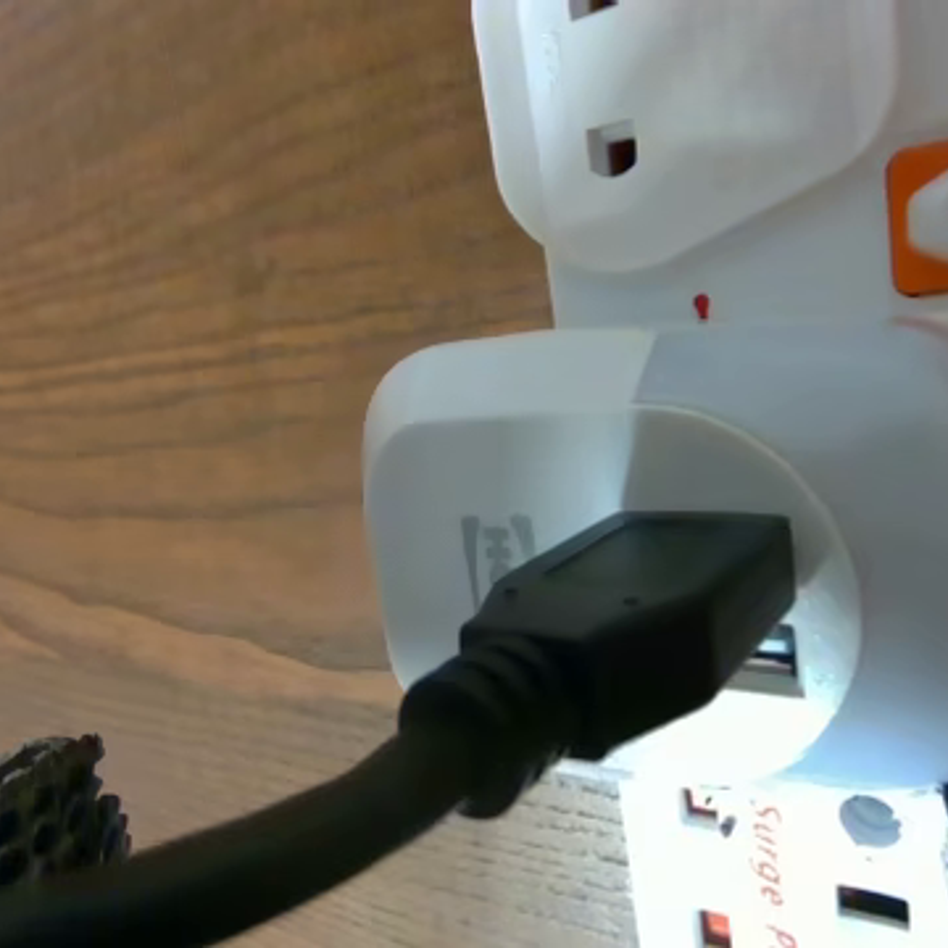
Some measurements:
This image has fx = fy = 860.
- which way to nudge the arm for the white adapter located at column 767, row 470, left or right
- right
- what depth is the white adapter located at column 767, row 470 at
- 6.9 cm
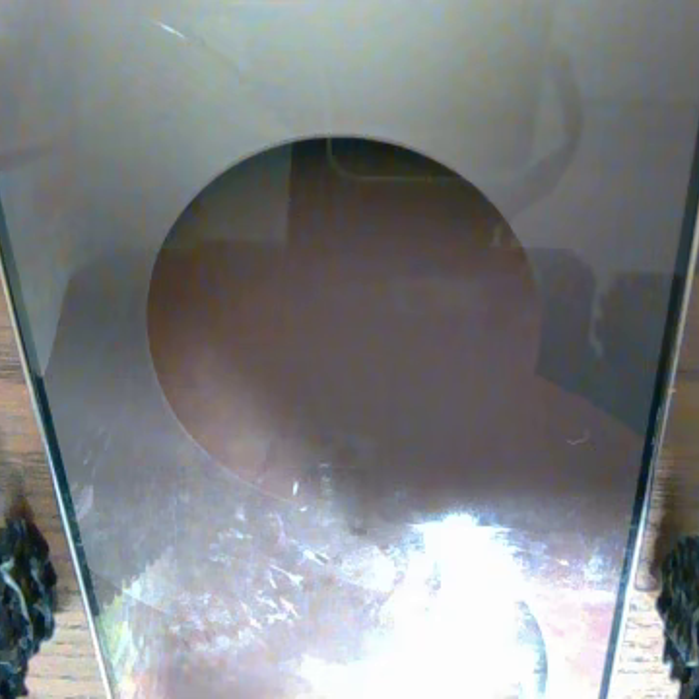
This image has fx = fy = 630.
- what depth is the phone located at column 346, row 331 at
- 7.9 cm
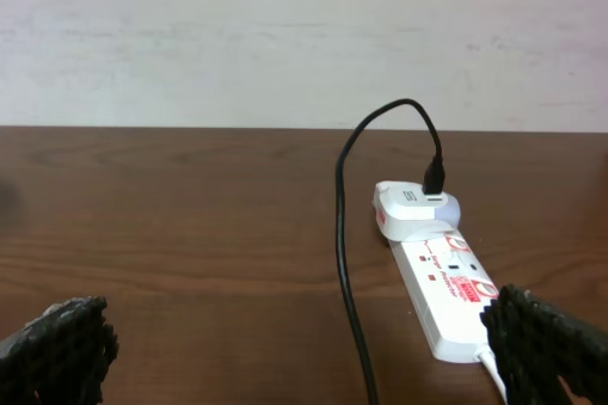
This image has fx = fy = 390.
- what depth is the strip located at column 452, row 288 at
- 29.5 cm
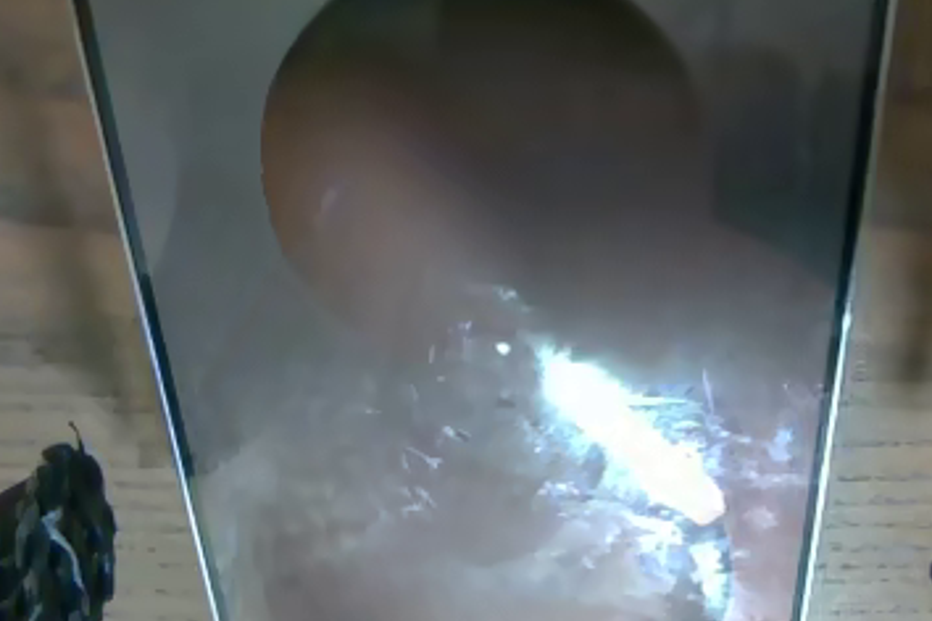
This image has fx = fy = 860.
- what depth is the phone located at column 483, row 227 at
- 9.1 cm
